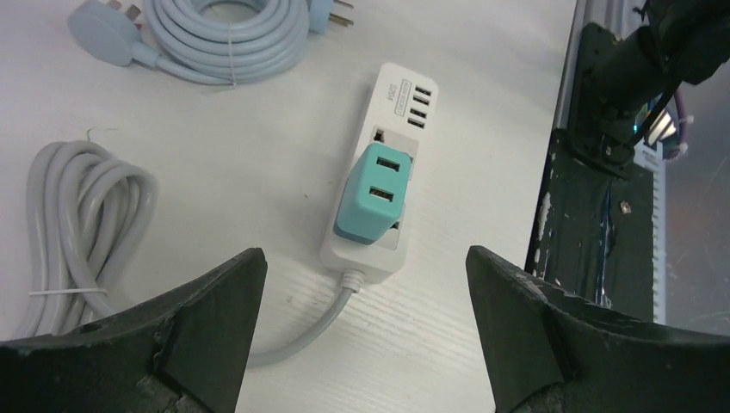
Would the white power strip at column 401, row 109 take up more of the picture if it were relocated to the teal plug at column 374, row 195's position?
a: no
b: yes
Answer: b: yes
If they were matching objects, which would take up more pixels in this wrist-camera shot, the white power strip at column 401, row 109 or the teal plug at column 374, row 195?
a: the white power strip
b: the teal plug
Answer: b: the teal plug
